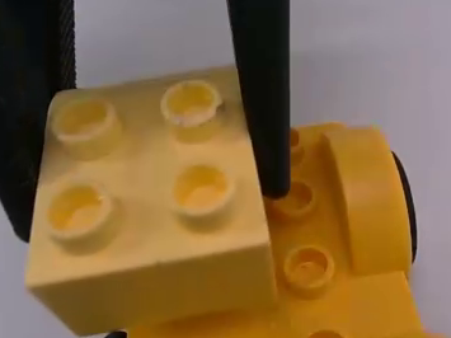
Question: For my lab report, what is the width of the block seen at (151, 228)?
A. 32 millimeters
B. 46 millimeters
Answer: A. 32 millimeters

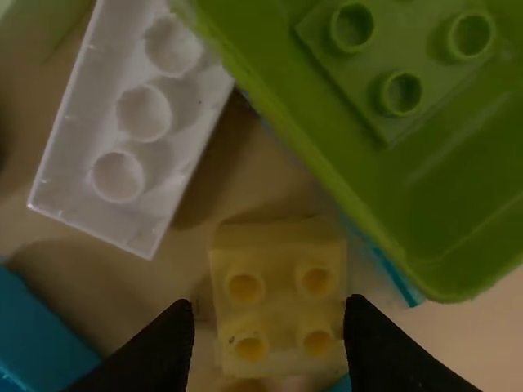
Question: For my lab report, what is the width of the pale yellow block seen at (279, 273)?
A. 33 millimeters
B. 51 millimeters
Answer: A. 33 millimeters

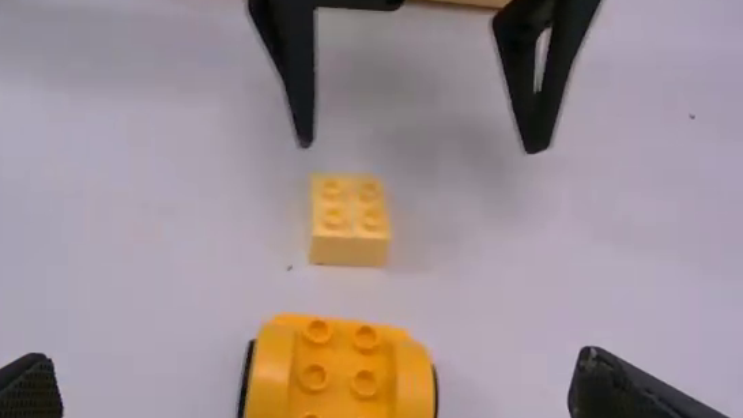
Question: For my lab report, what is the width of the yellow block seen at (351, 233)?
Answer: 31 millimeters

